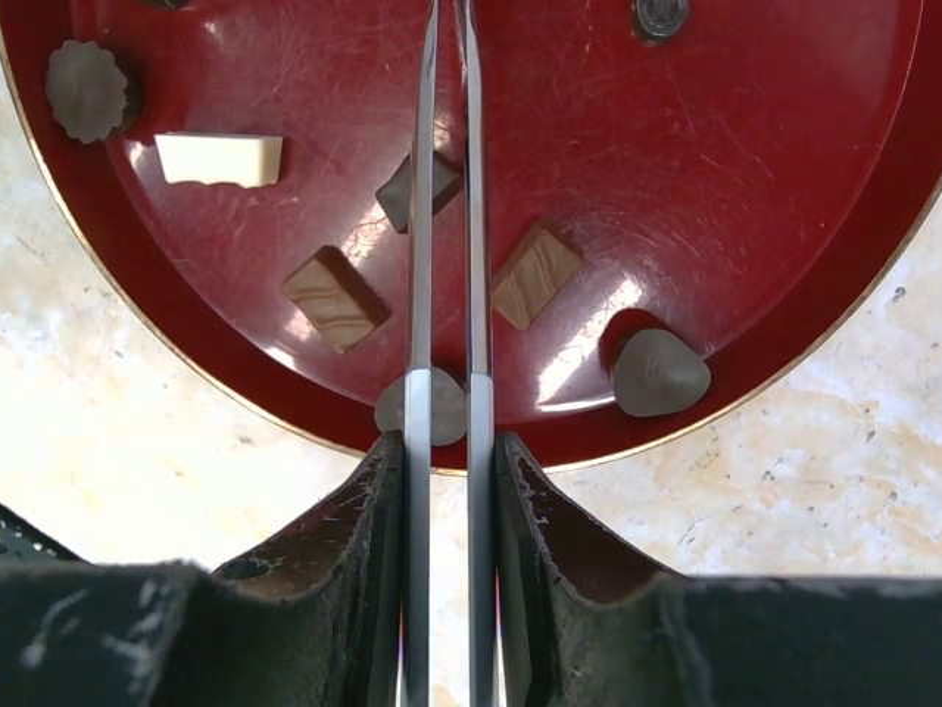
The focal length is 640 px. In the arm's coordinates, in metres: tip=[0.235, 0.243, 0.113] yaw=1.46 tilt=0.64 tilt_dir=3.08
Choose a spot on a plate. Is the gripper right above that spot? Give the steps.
Plate: pixel (733, 155)
Where the gripper would land: (465, 364)
Offset right in the image ≈ 0.092 m
Offset up in the image ≈ 0.073 m
Image right, in the arm's axes = (cos(yaw), sin(yaw)) = (cos(1.46), sin(1.46)) = (0.111, 0.994)
Image up, in the arm's axes = (-sin(yaw), cos(yaw)) = (-0.994, 0.111)
Move = offset right · image right + offset up · image up = 0.092 · (0.111, 0.994) + 0.073 · (-0.994, 0.111) = (-0.062, 0.100) m
New position = tip + move = (0.235, 0.243) + (-0.062, 0.100) = (0.173, 0.343) m
Length of the move = √((-0.062)² + 0.100²) = 0.118 m
Lined up (within 0.02 m)? 0.118 ≥ 0.02, so no
